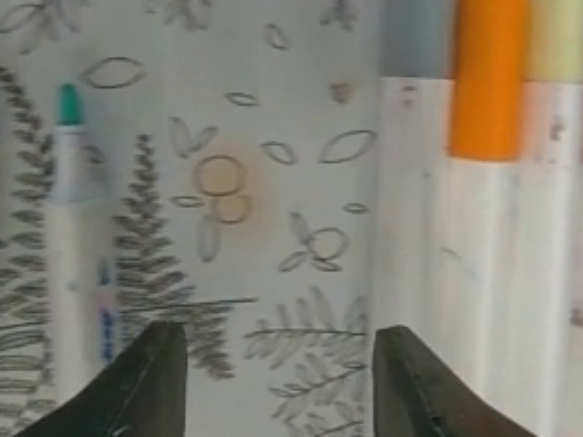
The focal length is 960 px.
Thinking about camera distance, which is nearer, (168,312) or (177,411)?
(177,411)

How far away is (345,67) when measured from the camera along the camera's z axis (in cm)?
17.8

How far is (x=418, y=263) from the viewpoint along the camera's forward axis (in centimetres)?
18.1

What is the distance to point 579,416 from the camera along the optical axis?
0.595ft

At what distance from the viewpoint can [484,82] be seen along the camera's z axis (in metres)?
0.17

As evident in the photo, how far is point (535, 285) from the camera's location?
0.18 meters

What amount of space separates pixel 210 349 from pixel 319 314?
22 millimetres

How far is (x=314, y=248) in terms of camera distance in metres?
0.18

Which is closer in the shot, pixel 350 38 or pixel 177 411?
pixel 177 411

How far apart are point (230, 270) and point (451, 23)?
61 mm

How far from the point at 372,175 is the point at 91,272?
5.5 cm

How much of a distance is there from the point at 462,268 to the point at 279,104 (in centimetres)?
4.6

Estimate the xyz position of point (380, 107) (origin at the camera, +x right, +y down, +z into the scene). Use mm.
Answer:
(16, -20, 176)

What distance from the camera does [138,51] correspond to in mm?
174

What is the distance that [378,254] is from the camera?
0.597 feet

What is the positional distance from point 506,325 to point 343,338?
0.103 feet

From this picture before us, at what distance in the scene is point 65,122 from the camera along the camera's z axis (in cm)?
16.9

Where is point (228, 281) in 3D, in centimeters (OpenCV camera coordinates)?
(-1.2, 1.2, 18.3)

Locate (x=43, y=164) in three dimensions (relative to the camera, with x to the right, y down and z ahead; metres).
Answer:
(-0.046, -0.010, 0.176)

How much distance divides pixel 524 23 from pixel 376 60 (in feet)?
0.09
